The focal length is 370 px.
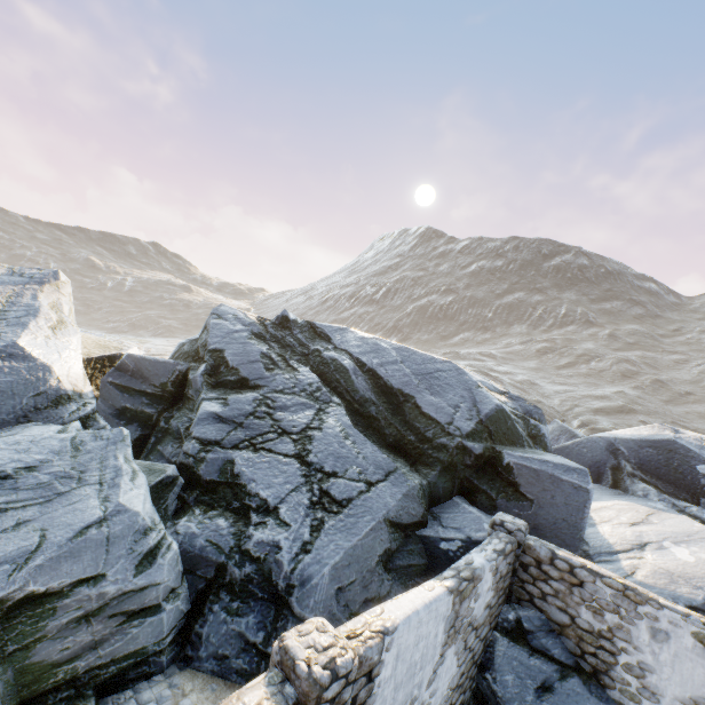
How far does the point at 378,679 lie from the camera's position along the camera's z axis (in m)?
4.43

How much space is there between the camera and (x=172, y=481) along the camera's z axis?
907 centimetres

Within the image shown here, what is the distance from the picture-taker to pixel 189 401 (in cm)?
1267

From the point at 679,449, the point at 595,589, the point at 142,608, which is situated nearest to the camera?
the point at 142,608

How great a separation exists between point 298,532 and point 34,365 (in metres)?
8.05

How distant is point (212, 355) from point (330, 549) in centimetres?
791

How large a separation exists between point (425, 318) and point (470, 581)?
7564 cm

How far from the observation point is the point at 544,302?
75.6 m

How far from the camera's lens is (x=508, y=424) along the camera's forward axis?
42.0 feet

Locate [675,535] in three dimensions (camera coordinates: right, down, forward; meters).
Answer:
(9.00, 5.10, 10.11)

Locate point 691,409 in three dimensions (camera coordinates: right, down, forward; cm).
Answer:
(3593, 609, 3853)

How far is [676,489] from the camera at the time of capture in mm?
13313

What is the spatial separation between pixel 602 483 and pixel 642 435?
2536 millimetres

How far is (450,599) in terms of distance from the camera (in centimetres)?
573

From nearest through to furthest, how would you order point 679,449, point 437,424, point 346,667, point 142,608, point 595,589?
point 346,667, point 142,608, point 595,589, point 437,424, point 679,449

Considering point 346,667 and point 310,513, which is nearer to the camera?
point 346,667

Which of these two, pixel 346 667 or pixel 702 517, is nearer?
pixel 346 667

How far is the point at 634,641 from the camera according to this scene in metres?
6.67

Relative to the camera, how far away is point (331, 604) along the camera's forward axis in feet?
22.7

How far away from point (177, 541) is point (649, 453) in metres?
16.6

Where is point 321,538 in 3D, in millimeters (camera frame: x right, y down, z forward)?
(-642, 3810, 7452)

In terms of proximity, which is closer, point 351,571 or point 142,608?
point 142,608

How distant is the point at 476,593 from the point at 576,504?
4998mm
